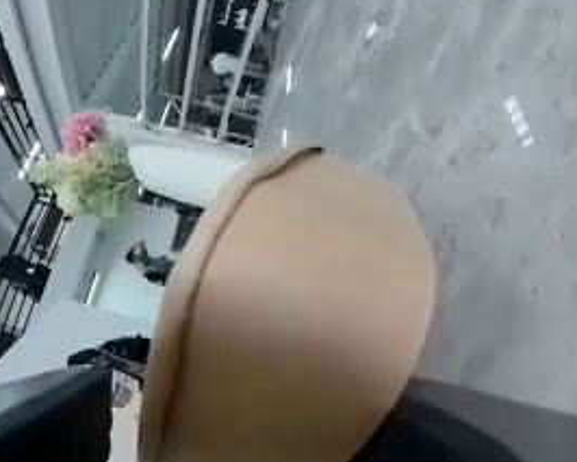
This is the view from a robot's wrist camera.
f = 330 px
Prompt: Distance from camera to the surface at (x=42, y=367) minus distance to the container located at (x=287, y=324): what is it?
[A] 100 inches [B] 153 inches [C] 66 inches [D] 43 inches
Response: A

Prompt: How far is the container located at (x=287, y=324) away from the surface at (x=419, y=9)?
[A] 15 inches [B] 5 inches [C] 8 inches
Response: C

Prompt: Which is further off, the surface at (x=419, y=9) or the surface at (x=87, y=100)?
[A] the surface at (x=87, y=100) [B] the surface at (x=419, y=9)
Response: A

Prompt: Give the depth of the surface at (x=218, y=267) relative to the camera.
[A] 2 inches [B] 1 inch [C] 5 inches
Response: C

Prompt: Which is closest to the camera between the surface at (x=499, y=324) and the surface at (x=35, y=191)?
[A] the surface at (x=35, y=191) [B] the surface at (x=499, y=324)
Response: B

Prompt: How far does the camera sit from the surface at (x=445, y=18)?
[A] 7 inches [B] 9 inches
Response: A

